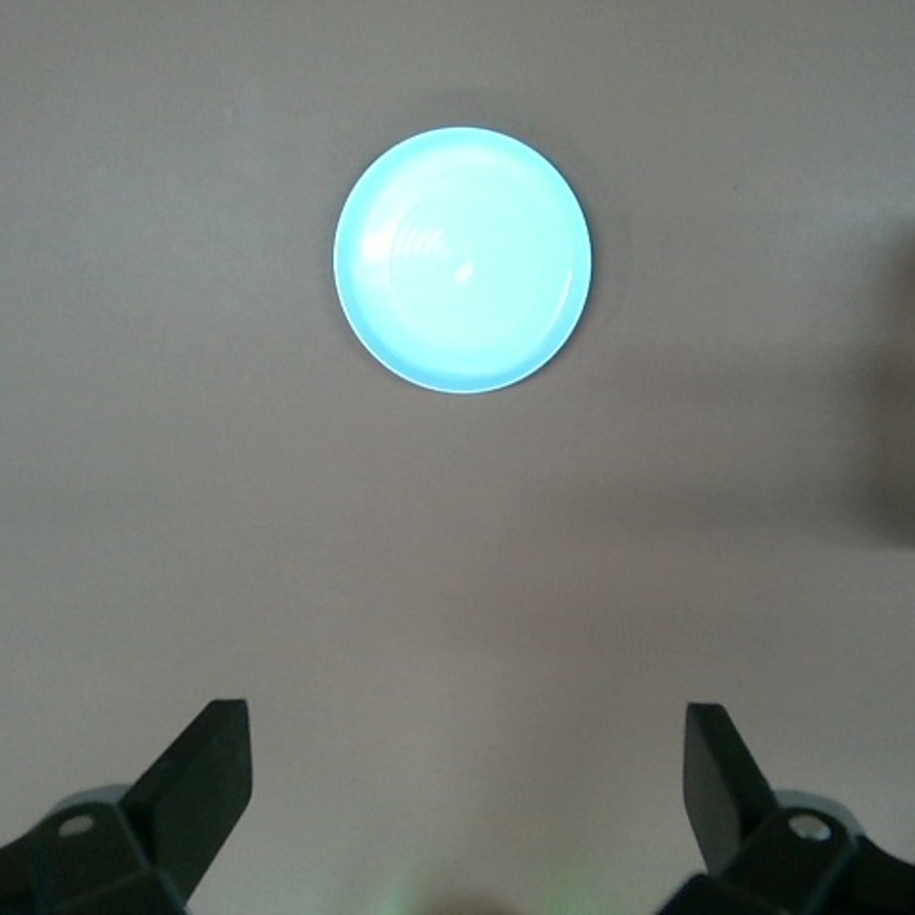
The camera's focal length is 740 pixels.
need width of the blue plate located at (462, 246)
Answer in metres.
0.185
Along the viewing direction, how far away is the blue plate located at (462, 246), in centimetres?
54.0
